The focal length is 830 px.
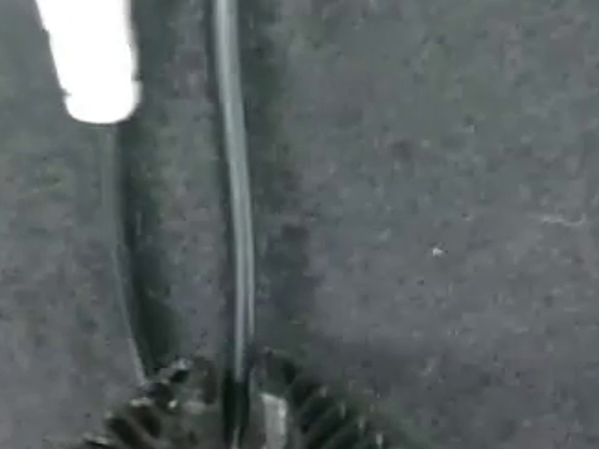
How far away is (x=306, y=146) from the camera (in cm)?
11.8

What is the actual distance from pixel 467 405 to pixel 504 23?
6.1 cm

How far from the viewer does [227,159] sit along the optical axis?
0.117 m

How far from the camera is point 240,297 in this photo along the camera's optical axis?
0.406 feet

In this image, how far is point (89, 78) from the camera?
0.338 feet

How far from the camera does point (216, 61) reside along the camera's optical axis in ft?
0.365

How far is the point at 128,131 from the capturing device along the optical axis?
0.117 metres

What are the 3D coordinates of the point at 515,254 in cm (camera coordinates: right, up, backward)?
(3.3, -0.5, -12.4)

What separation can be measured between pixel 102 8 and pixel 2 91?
24 mm

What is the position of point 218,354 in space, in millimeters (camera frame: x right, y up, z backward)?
(-13, -20, -130)

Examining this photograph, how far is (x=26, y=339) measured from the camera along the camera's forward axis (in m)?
0.129

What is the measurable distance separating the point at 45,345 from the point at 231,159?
4.3 cm

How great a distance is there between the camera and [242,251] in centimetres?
12.1

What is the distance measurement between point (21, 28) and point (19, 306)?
0.135 ft

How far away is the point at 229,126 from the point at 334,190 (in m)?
0.018

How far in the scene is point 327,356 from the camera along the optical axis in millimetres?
130

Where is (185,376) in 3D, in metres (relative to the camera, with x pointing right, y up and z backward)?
(-0.016, -0.022, -0.119)

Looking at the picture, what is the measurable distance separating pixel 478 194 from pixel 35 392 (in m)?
0.076
